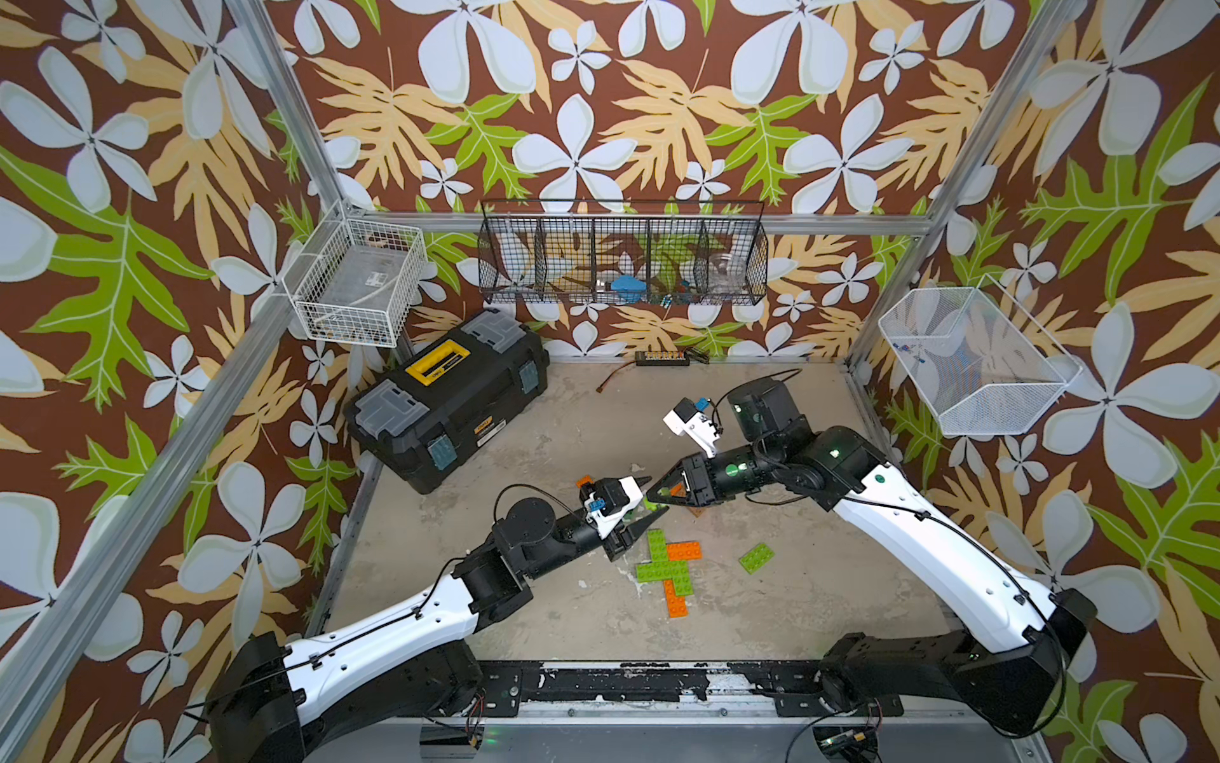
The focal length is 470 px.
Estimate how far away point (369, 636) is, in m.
0.471
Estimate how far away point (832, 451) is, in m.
0.495
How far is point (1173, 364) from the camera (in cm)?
54.4
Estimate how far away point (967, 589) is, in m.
0.419
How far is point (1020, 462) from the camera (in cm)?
75.4
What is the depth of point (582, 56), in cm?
74.2
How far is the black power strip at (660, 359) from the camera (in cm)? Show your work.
Edge pixels: (633, 359), (687, 359)
Real size ≈ 14.2 cm
Size in the image = 687 - 633 = 54 px
Depth = focal length × real size / size in the image = 470 × 14.2 / 54 = 123.6 cm
